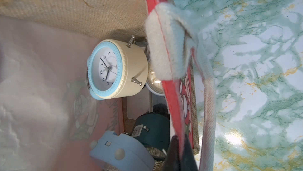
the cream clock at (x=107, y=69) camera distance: 19.7 centimeters
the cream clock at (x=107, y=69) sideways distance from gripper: Left by 9.2 centimeters
